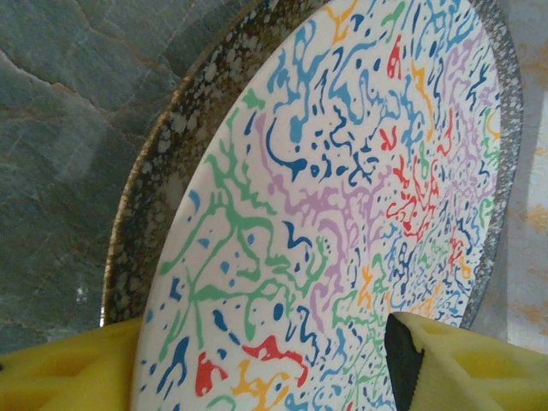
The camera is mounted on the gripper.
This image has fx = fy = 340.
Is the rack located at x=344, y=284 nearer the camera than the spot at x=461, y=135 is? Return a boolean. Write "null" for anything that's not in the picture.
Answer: null
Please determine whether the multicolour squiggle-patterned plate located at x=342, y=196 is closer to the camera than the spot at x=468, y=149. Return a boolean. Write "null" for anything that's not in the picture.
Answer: True
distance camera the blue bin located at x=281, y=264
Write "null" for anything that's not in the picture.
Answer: null
